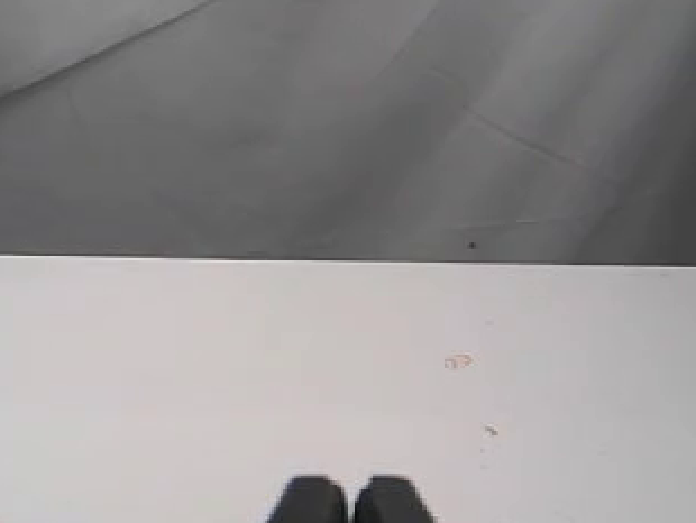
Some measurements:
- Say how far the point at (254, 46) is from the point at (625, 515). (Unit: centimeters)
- roughly 58 cm
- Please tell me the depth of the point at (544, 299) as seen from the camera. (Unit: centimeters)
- roughly 66 cm
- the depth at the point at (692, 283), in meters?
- roughly 0.69 m
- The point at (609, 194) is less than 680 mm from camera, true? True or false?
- false
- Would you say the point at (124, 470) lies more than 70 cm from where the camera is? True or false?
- false
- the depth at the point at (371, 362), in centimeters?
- roughly 59 cm
